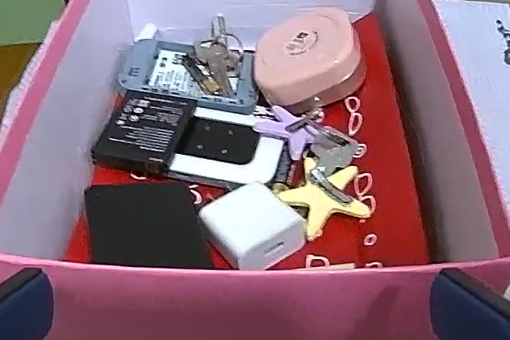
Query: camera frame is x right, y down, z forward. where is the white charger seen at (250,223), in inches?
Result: (0.3, 1.7, 12.2)
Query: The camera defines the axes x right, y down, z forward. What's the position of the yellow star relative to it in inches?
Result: (1.9, 1.4, 12.8)
